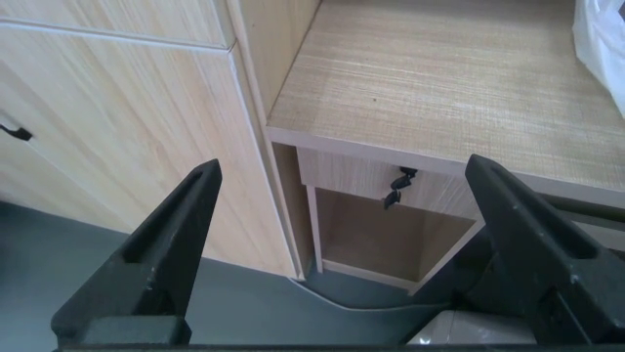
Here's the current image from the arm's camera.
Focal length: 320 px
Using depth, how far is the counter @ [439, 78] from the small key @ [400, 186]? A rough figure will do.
About 13 cm
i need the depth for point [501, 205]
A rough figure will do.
About 10 cm
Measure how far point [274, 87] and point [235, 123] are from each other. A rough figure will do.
About 6 cm
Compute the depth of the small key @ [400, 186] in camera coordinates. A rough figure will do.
About 35 cm
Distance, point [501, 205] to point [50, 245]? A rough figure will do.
About 127 cm
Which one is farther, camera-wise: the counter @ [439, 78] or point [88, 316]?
The counter @ [439, 78]
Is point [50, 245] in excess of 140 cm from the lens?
No
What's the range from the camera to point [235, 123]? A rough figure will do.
About 32 cm
